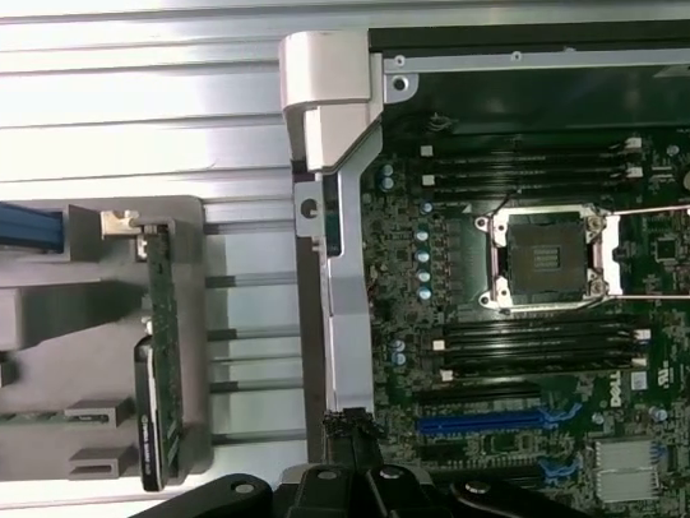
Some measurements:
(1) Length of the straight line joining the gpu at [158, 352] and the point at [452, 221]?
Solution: 216 mm.
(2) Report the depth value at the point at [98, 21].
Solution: 369 mm.
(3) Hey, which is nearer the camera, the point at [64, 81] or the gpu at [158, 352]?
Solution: The gpu at [158, 352].
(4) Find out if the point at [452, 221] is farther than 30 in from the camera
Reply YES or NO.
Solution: NO.
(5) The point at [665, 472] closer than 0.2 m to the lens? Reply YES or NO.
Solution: NO.
